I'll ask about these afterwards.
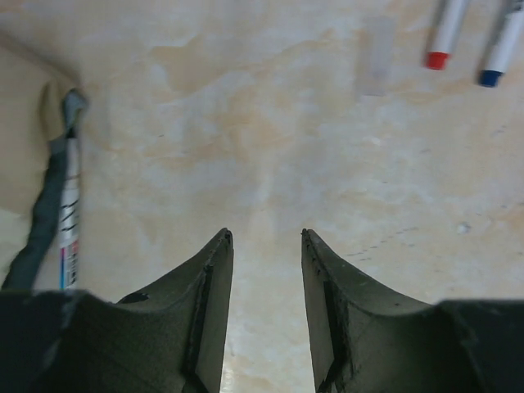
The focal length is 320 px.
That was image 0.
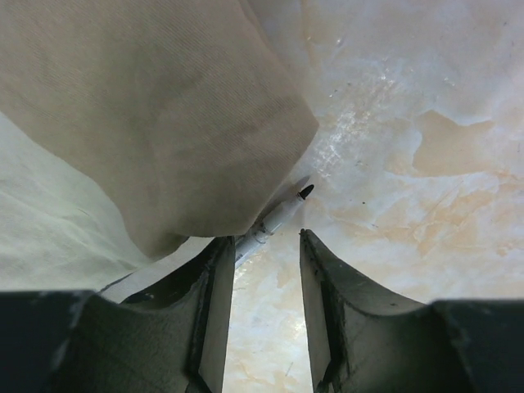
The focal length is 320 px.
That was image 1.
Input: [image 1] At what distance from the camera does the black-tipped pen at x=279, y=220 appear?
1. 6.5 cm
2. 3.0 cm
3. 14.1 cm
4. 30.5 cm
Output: 3
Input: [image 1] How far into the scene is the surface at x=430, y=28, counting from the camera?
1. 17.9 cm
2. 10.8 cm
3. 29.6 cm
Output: 2
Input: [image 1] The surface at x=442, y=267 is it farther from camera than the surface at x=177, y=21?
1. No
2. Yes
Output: 2
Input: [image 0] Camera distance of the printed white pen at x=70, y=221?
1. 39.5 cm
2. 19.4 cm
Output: 2
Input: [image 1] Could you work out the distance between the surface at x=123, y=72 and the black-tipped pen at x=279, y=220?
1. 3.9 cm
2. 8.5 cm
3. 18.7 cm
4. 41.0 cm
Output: 2
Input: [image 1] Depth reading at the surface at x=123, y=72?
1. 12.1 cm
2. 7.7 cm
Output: 2
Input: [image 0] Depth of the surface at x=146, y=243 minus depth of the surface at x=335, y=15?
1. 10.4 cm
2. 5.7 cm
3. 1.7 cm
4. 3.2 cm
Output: 4
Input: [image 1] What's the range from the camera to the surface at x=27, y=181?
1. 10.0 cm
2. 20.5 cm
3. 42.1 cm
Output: 1
